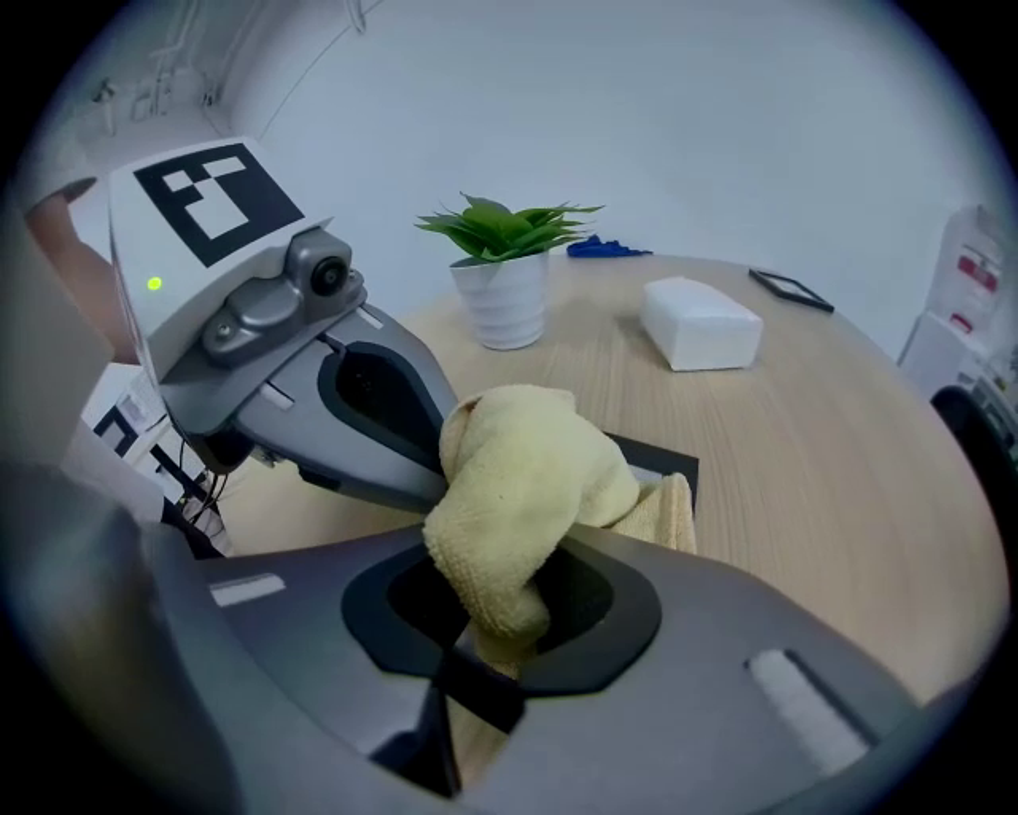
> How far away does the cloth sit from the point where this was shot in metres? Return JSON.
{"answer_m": 0.072}
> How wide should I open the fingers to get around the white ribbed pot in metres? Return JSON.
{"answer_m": 0.084}
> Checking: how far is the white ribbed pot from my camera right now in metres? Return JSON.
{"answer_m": 0.231}
